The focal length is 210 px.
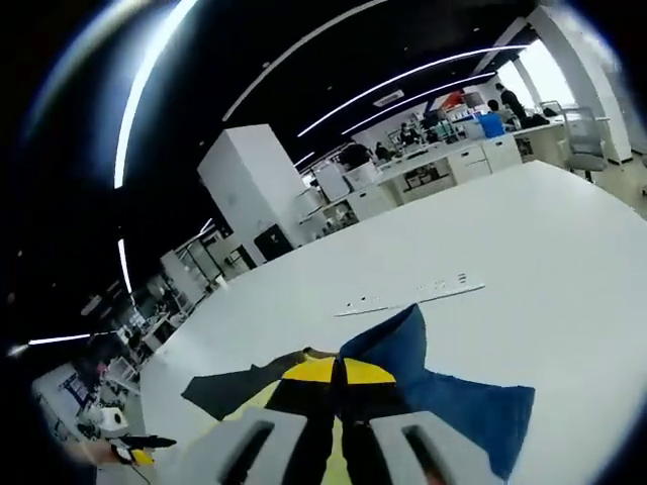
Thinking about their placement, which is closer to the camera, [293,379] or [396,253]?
[293,379]

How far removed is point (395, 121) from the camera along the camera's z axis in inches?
199.28

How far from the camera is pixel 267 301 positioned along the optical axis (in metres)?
0.708

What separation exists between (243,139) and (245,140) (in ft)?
0.118

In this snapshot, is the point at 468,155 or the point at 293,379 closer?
the point at 293,379

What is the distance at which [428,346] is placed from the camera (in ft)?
0.782

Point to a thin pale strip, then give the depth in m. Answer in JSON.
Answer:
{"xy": [410, 296], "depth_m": 0.343}

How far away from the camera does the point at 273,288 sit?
0.798 m

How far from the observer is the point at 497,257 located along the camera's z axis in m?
0.283

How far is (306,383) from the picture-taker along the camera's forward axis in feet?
0.273

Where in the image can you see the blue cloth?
[425, 379]

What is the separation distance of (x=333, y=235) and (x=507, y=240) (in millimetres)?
805

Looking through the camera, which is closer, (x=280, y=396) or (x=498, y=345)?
(x=280, y=396)

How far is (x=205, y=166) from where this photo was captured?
2631mm

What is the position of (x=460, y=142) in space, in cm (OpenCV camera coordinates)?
(153.8, -142.9, 200.8)

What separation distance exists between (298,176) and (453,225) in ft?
10.157

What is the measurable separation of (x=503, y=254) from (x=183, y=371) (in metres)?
0.942

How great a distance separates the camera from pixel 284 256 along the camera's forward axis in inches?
48.91

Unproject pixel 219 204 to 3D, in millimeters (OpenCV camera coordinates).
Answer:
(-1770, -842, 2871)
